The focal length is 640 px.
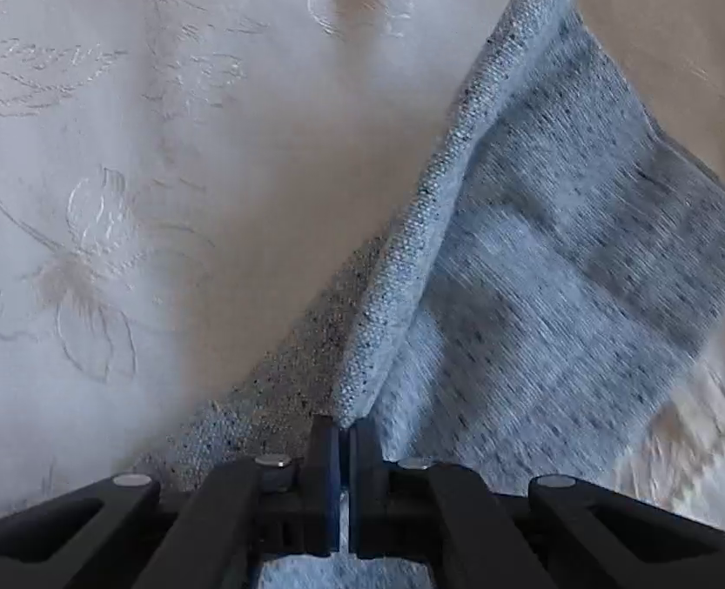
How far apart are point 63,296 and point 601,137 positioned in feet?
0.546

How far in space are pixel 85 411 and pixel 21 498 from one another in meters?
0.036

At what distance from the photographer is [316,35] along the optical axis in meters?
0.203

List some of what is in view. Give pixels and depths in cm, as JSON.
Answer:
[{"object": "pants", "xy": [560, 262], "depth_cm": 17.0}]

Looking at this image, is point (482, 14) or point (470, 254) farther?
point (482, 14)

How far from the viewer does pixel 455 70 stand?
195 mm

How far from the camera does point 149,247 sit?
188 mm

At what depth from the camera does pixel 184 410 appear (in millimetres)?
176

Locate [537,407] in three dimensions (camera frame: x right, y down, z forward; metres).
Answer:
(0.045, 0.029, 0.160)

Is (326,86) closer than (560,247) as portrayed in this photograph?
No

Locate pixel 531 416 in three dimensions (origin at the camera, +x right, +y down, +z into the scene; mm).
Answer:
(43, 31, 159)

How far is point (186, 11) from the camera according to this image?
0.682 ft

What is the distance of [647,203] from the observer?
0.585 ft

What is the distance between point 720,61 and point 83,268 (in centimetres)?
21.6

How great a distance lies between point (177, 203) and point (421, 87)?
8.3 cm

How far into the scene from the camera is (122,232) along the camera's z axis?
0.189 meters

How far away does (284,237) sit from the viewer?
0.614ft
